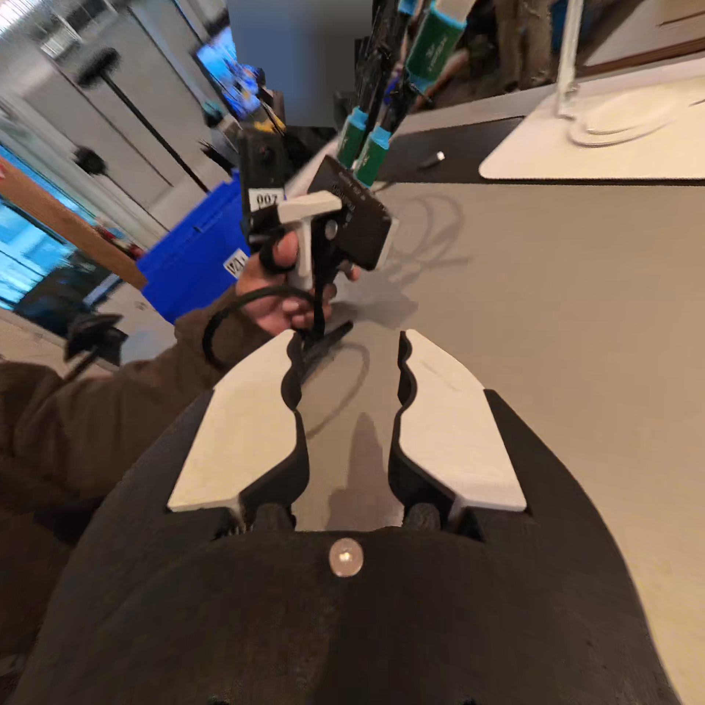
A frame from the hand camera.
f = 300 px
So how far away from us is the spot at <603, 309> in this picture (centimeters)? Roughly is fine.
20
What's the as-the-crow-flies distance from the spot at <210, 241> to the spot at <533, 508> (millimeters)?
518
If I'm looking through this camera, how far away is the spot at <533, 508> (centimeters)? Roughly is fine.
6
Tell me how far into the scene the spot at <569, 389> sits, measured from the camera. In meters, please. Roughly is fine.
0.18
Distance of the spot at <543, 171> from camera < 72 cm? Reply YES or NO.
YES.
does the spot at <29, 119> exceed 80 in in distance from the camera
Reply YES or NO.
YES.
